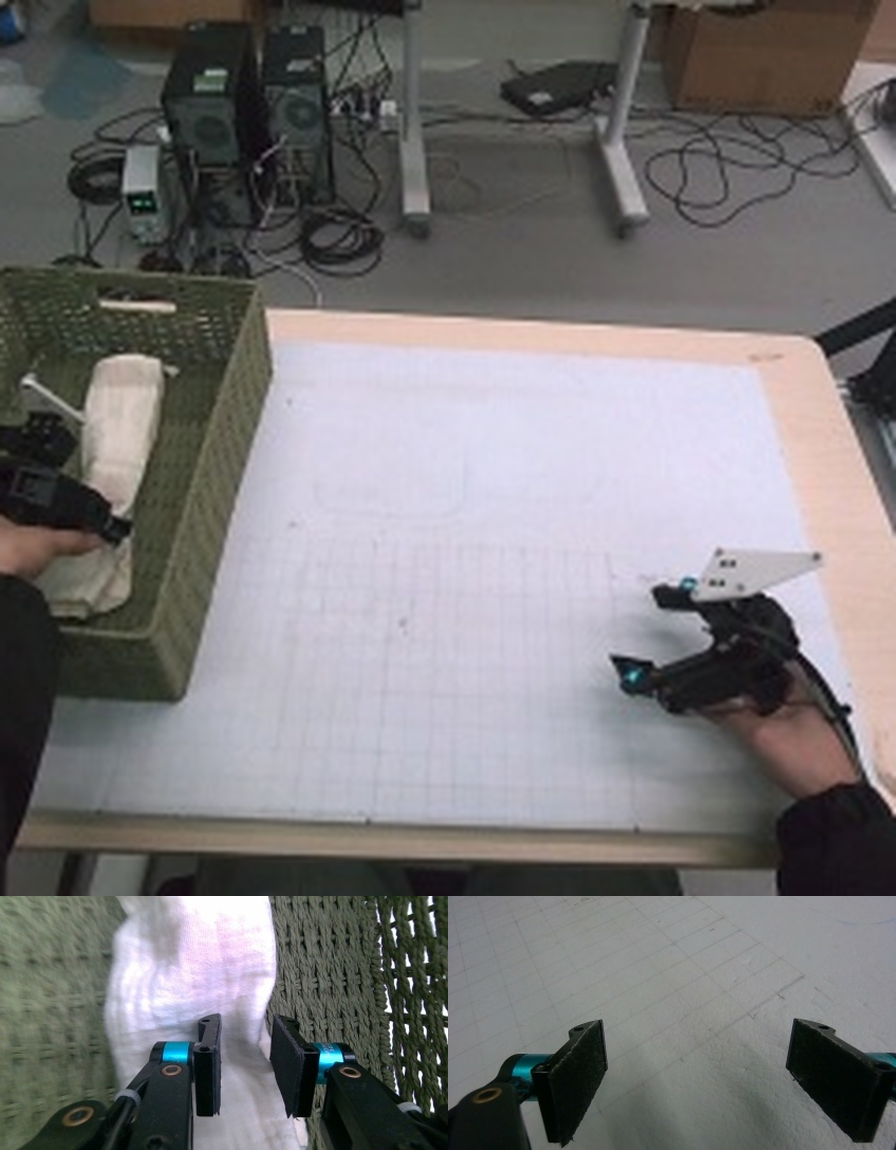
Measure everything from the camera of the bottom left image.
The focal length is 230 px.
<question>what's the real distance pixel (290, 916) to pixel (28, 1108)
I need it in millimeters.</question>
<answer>Roughly 160 millimeters.</answer>
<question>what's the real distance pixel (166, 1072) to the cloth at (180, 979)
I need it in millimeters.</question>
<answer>Roughly 40 millimeters.</answer>
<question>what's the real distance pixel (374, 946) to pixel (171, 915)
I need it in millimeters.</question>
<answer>Roughly 120 millimeters.</answer>
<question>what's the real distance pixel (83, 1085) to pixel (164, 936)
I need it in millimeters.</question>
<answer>Roughly 78 millimeters.</answer>
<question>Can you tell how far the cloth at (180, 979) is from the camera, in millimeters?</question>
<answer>92 millimeters from the camera.</answer>
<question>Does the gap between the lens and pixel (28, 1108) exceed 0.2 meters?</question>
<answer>No.</answer>
